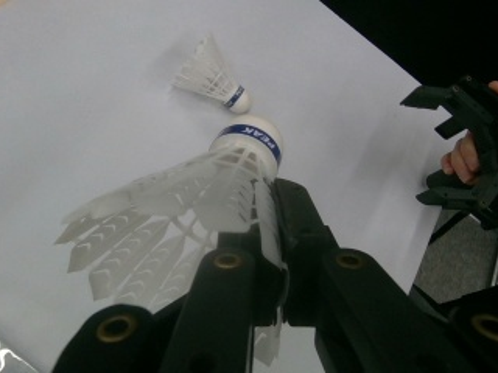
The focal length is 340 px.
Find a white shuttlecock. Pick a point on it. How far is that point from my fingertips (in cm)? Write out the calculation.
Where the fingertips would meet: pixel (265, 209), depth ~ 11.4 cm
White shuttlecock: pixel (206, 78), depth ~ 32.3 cm
Forward = object depth - fingertip depth = 32.3 - 11.4 = 20.9 cm
Right of the fingertips ~ -3.9 cm
Down from the fingertips ~ -11.1 cm
Straight-line distance = sqrt(forward**2 + right**2 + down**2) = sqrt(20.9**2 + (-3.9)**2 + (-11.1)**2) = 24.0 cm
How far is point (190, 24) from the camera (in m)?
0.383
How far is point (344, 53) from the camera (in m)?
0.443
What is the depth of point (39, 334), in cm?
24.7
